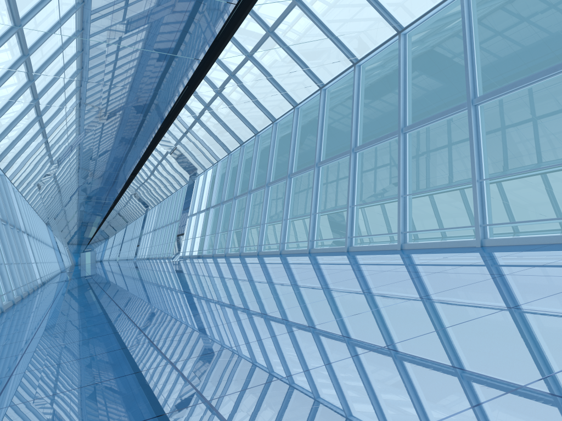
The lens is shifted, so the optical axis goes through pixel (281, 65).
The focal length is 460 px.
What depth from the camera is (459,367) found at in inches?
82.8

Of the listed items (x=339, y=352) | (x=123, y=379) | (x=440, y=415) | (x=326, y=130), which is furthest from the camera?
(x=326, y=130)

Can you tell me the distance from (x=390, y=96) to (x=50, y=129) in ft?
128

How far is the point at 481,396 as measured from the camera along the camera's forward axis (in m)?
1.76

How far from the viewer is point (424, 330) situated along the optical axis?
9.22 ft

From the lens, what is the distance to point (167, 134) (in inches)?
497

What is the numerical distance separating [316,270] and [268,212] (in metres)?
26.8

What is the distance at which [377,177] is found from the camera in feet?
134

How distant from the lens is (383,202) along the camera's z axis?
40.1 meters

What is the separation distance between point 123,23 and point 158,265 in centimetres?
1773

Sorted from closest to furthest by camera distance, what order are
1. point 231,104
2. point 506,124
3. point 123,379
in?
point 123,379
point 231,104
point 506,124

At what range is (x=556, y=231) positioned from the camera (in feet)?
158

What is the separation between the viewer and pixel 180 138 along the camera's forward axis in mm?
13966

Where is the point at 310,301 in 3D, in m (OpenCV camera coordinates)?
(0.29, 2.31, 4.56)

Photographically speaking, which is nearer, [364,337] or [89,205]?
[364,337]

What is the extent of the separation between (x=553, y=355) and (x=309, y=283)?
4262 mm

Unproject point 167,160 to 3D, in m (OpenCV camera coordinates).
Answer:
(-4.30, 3.61, 17.61)

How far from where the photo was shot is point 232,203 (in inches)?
778

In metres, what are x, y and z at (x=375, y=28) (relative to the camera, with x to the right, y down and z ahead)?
(1.92, -0.77, 9.47)

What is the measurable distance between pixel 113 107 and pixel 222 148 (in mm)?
9877

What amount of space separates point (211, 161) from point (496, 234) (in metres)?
35.8

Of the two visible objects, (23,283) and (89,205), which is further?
(89,205)

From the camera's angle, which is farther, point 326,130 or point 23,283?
point 326,130
